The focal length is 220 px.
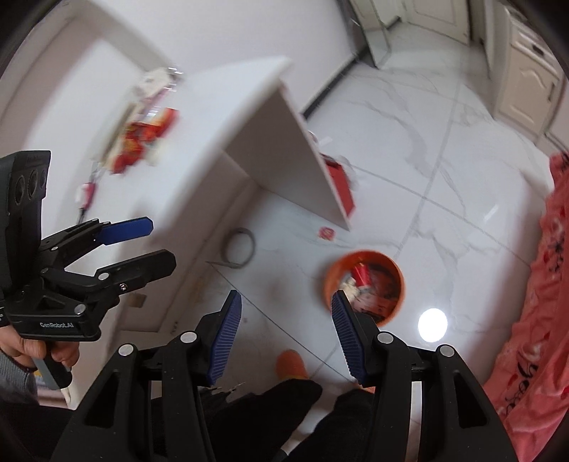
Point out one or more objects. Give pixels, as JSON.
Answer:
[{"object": "red box", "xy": [340, 185]}]

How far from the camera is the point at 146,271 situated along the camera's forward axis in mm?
117

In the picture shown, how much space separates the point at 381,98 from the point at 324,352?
1.389 m

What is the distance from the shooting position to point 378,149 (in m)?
0.939

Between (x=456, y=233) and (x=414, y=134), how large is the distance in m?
0.547

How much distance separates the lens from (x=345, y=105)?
3.658 ft

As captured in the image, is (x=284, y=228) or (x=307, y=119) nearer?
(x=284, y=228)

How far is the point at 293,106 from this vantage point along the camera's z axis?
33.6 cm

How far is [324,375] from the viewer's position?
2.424 feet

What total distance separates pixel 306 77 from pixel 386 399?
1.375 metres

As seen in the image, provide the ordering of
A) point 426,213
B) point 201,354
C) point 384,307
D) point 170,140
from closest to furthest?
1. point 201,354
2. point 170,140
3. point 384,307
4. point 426,213

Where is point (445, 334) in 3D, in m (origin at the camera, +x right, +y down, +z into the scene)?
(0.598, 0.348, 0.594)

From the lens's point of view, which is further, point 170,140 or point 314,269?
point 314,269

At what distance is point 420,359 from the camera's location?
0.060m

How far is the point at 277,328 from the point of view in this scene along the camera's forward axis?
0.882 meters

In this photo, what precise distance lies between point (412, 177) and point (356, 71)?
40.45 inches

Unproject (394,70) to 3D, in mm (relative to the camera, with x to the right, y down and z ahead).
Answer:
(788, -1217, 1055)

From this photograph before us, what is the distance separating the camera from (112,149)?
44.2cm
